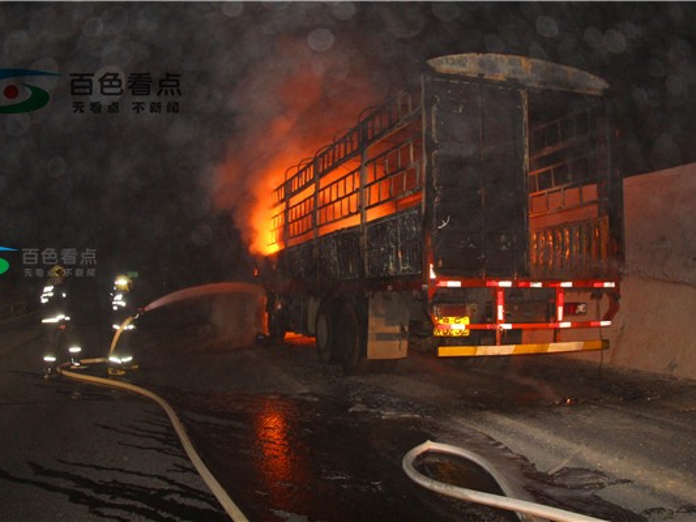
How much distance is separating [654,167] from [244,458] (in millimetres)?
10858

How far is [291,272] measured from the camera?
1201 centimetres

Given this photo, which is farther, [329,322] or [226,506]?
[329,322]

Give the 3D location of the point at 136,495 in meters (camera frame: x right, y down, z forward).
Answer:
(-1.39, 1.54, 3.87)

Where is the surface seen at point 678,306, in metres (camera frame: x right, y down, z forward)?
(4.23, 0.58, 7.75)

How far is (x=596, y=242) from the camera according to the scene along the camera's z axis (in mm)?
7391

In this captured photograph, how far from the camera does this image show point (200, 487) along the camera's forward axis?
4005 millimetres

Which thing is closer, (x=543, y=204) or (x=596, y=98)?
(x=596, y=98)

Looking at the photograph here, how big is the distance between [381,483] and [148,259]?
59.1 m

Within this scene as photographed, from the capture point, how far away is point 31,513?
3.60m

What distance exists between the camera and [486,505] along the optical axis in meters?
3.76

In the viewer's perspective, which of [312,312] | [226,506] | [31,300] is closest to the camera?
[226,506]

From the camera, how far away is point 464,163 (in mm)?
6671

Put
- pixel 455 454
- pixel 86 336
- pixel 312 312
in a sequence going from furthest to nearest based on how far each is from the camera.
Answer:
pixel 86 336
pixel 312 312
pixel 455 454

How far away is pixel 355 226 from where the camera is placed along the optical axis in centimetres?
860

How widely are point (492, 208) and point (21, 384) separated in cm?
669

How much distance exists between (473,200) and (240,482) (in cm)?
402

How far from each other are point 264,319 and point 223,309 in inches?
103

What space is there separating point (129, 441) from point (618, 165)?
20.2 ft

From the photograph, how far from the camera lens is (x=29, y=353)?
1177cm

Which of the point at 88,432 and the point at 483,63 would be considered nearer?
the point at 88,432

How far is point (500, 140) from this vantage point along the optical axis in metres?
6.86

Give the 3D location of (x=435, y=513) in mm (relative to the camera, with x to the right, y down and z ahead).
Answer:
(528, 1528, 3620)
